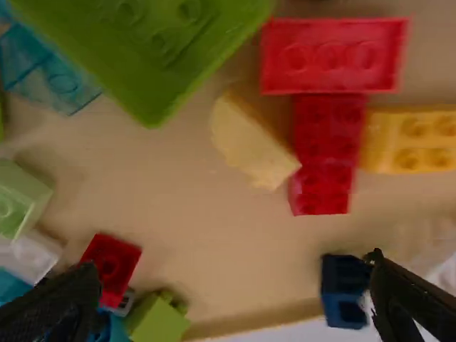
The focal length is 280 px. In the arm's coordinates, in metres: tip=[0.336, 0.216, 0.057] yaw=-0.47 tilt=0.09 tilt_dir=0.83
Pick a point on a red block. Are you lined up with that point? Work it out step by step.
Red block: at (326, 55)
Going straight down, the gripper lands at: (231, 183)
Error right in the image ≈ 0.042 m
Error up in the image ≈ 0.071 m
Image right, in the arm's axes = (cos(yaw), sin(yaw)) = (cos(-0.47), sin(-0.47)) = (0.892, -0.453)
Image up, in the arm's axes = (-sin(yaw), cos(yaw)) = (0.453, 0.892)
Move = error right × image right + error up × image up = 0.042 × (0.892, -0.453) + 0.071 × (0.453, 0.892) = (0.070, 0.044) m
New position = tip + move = (0.336, 0.216) + (0.070, 0.044) = (0.406, 0.260) m
Distance to move = √(0.070² + 0.044²) = 0.083 m
Lined up (within 0.02 m)? 0.083 ≥ 0.02, so no
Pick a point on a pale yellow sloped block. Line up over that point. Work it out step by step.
Pale yellow sloped block: at (251, 147)
Going straight down, the gripper lands at: (231, 183)
Error right in the image ≈ 0.007 m
Error up in the image ≈ 0.032 m
Image right, in the arm's axes = (cos(yaw), sin(yaw)) = (cos(-0.47), sin(-0.47)) = (0.892, -0.453)
Image up, in the arm's axes = (-sin(yaw), cos(yaw)) = (0.453, 0.892)
Move = error right × image right + error up × image up = 0.007 × (0.892, -0.453) + 0.032 × (0.453, 0.892) = (0.021, 0.025) m
New position = tip + move = (0.336, 0.216) + (0.021, 0.025) = (0.357, 0.241) m
Distance to move = √(0.021² + 0.025²) = 0.033 m
Lined up already (within 0.02 m)? 0.033 ≥ 0.02, so no
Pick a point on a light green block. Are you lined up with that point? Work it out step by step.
Light green block: at (159, 320)
Going straight down, the gripper lands at: (231, 183)
Error right in the image ≈ -0.050 m
Error up in the image ≈ -0.093 m
Image right, in the arm's axes = (cos(yaw), sin(yaw)) = (cos(-0.47), sin(-0.47)) = (0.892, -0.453)
Image up, in the arm's axes = (-sin(yaw), cos(yaw)) = (0.453, 0.892)
Move = error right × image right + error up × image up = -0.050 × (0.892, -0.453) + (-0.093) × (0.453, 0.892) = (-0.087, -0.060) m
New position = tip + move = (0.336, 0.216) + (-0.087, -0.060) = (0.249, 0.156) m
Distance to move = √((-0.087)² + (-0.060)²) = 0.106 m
Lined up (within 0.02 m)? 0.106 ≥ 0.02, so no
